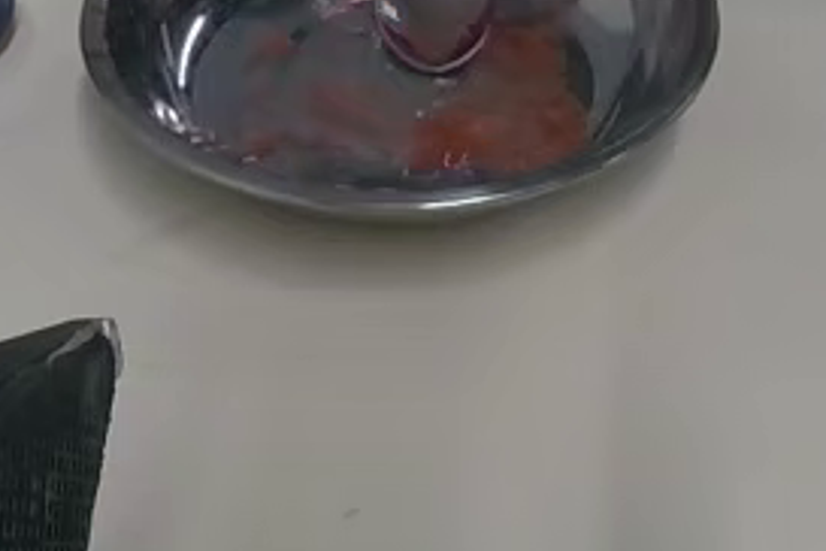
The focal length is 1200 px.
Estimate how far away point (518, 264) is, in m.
0.238
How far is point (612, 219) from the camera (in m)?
0.247
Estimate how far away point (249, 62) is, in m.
0.281
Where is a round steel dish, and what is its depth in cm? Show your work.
Location: (234, 52)
Endpoints: (83, 34), (715, 34)
Size in pixels = 715 − 83 = 632 px
Physical size ≈ 13.4 cm
Depth = focal length × physical size ÷ size in pixels = 1200 × 13.4 ÷ 632 = 25.4 cm
